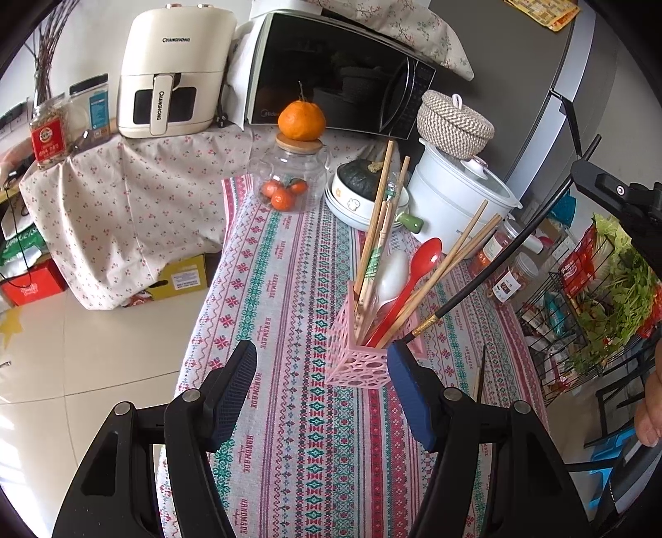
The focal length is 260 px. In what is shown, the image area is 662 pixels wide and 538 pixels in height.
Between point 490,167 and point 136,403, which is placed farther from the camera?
point 490,167

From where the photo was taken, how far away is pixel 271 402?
0.245m

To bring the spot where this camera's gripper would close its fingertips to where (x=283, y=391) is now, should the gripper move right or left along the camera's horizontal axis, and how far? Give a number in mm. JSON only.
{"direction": "left", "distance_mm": 43}

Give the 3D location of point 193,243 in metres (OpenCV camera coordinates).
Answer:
(-0.329, -0.091, 0.577)

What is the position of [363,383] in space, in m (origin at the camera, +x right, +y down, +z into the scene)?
(0.046, 0.119, 0.272)

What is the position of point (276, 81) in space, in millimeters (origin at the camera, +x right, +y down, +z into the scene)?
(-89, -376, 368)

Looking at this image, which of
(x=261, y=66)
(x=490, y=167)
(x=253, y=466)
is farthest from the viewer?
(x=490, y=167)

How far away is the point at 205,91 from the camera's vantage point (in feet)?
1.212

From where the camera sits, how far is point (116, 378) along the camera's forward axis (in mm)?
432

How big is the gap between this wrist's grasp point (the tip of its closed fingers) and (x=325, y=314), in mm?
207

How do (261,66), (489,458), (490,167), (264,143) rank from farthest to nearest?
(490,167) → (264,143) → (261,66) → (489,458)

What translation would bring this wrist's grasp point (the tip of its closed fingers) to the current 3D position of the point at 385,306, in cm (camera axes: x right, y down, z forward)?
(6.7, -0.6, 13.6)

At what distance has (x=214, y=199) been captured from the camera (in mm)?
554

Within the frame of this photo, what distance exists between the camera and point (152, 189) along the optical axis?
0.440 metres

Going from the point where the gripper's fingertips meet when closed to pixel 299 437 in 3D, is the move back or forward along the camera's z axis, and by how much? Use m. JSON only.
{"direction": "forward", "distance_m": 0.097}

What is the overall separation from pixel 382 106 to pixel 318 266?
1.529 ft

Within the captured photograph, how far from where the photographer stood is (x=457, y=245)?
219 millimetres

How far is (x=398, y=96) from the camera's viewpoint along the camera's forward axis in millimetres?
503

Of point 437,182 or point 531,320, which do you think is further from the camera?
point 531,320

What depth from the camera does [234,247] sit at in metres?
0.369

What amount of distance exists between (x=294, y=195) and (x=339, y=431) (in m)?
0.413

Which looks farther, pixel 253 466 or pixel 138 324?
pixel 138 324

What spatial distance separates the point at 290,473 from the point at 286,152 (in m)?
0.454

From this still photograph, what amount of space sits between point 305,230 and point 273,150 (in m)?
0.157

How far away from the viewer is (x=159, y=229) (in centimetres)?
51.5

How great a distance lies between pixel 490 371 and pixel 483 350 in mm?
40

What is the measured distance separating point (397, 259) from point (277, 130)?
1.440 feet
